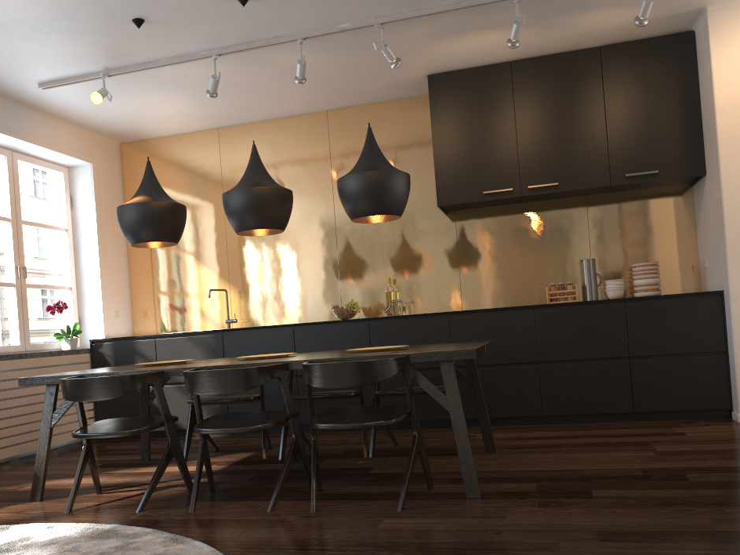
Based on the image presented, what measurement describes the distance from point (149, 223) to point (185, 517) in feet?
5.77

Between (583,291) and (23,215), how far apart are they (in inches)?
1943

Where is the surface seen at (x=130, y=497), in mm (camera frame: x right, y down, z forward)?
(-1281, 1175, 3620)

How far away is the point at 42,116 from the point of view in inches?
228

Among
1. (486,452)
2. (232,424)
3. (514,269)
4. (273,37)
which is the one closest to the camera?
(232,424)

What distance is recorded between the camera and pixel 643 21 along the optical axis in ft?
14.1

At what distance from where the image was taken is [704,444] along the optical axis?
12.9ft

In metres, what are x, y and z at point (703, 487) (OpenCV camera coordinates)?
(1.47, 0.92, 3.03)

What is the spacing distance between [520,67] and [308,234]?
2.28 m

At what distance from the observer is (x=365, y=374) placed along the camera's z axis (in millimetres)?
3001

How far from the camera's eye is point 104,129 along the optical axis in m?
6.38

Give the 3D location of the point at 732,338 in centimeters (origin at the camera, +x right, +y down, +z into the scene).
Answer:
(242, 41, 465)

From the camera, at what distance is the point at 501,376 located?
16.9ft

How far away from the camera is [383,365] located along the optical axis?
3.02 meters

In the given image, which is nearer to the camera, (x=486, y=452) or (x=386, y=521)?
(x=386, y=521)

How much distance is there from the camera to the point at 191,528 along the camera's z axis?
292cm

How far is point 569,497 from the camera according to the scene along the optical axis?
3011 mm

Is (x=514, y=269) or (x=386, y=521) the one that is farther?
(x=514, y=269)

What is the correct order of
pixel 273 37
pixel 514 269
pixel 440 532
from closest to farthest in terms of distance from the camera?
pixel 440 532, pixel 273 37, pixel 514 269

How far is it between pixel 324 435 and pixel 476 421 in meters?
1.18

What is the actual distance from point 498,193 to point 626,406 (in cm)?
185

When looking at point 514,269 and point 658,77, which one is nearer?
point 658,77

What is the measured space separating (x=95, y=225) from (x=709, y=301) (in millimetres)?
5117
